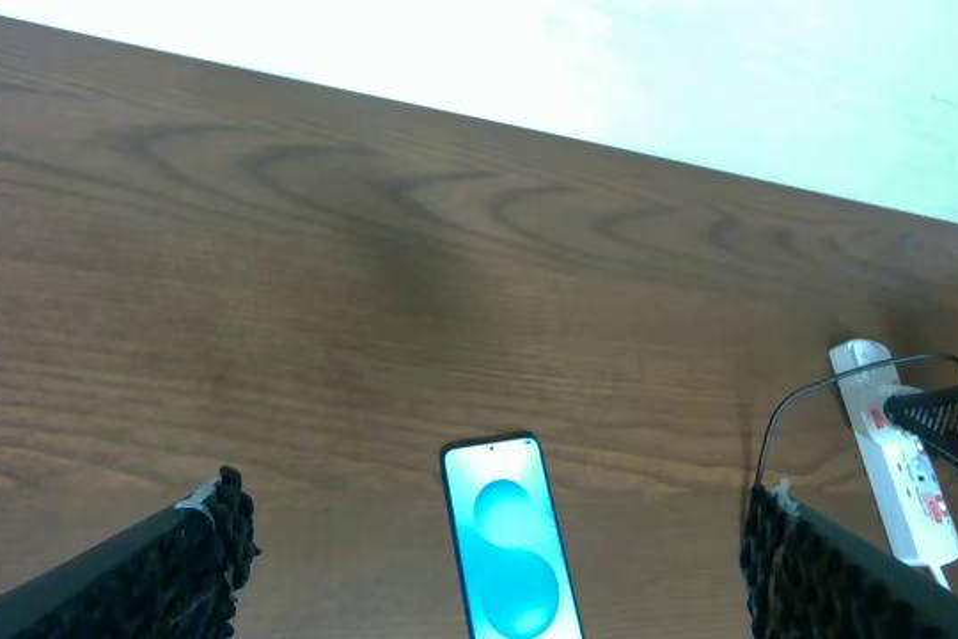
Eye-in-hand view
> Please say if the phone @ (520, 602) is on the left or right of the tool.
right
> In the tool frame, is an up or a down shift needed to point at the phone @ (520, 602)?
down
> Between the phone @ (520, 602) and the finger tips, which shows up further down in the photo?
the phone @ (520, 602)
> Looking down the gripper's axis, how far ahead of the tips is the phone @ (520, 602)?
18.8 cm
